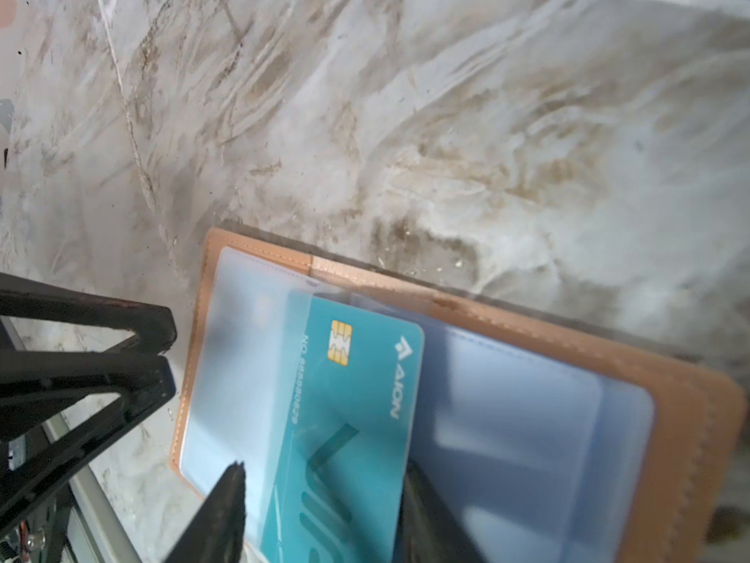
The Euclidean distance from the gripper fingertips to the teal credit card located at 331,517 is 1.4 centimetres.
